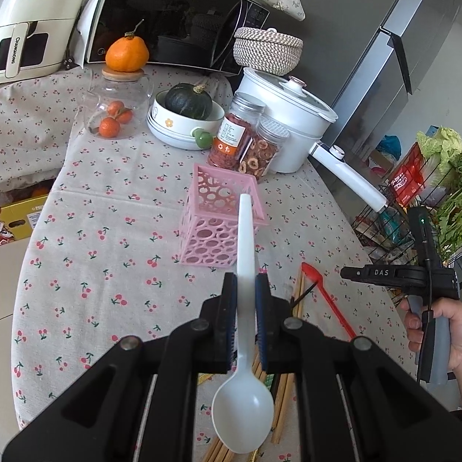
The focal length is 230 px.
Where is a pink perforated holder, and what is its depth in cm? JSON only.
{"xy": [218, 219], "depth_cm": 21.1}
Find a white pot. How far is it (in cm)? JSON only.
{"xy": [292, 116], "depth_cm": 38.1}
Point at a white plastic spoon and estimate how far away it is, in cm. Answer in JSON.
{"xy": [245, 360], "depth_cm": 11.6}
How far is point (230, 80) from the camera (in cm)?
67.4
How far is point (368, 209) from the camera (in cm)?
63.0
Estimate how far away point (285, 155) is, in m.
0.448
